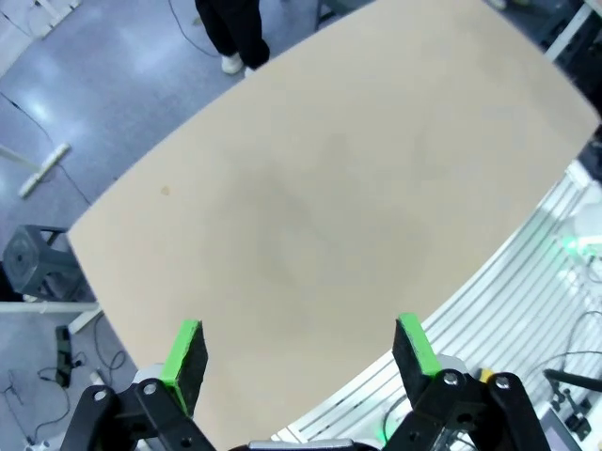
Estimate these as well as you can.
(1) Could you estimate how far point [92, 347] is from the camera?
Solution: 4.9 feet
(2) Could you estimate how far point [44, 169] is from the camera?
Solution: 5.4 feet
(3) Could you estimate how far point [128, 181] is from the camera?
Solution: 2.2 feet
